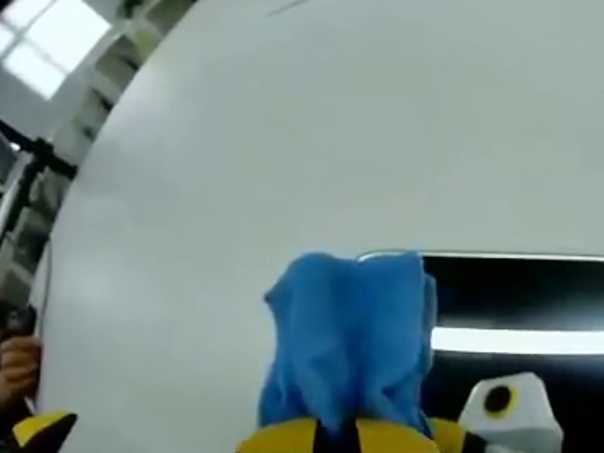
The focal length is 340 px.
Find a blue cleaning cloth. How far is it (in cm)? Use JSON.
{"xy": [353, 319], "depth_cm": 12.0}
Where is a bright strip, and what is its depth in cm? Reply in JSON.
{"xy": [457, 340], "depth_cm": 12.5}
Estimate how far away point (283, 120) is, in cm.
24.1
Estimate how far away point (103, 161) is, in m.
0.469
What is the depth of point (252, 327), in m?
0.182
